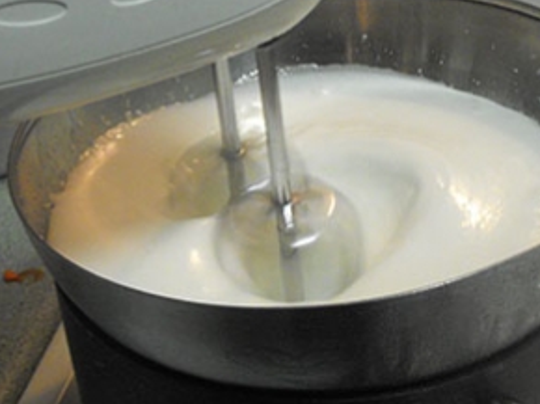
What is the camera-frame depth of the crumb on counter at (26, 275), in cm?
46.5
